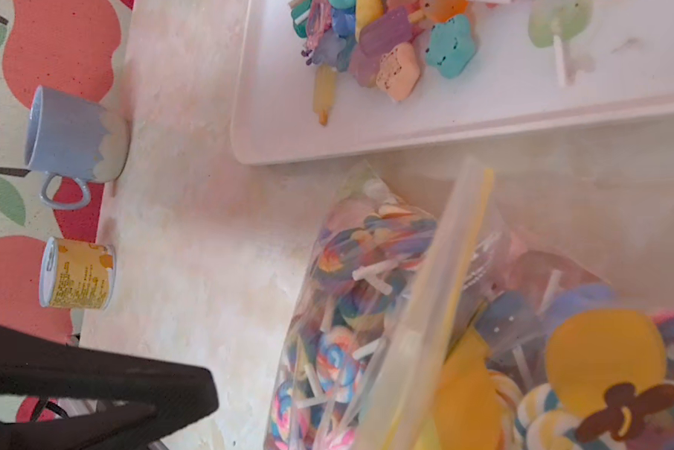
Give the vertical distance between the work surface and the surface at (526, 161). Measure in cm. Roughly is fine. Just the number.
0
